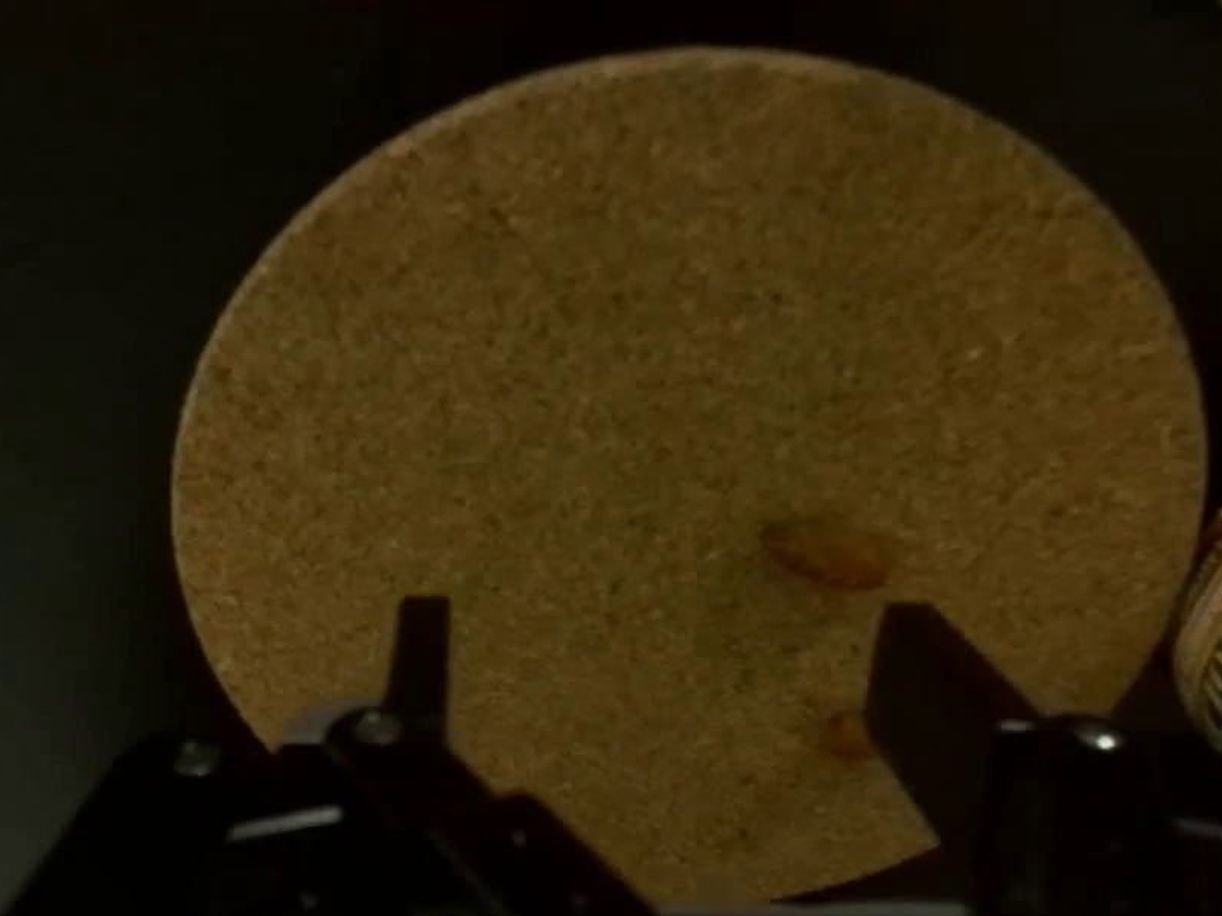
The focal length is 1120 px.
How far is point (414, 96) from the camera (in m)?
0.164
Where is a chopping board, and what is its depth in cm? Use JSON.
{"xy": [674, 425], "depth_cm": 18.3}
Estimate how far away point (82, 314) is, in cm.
18.8
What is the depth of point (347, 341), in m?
0.180
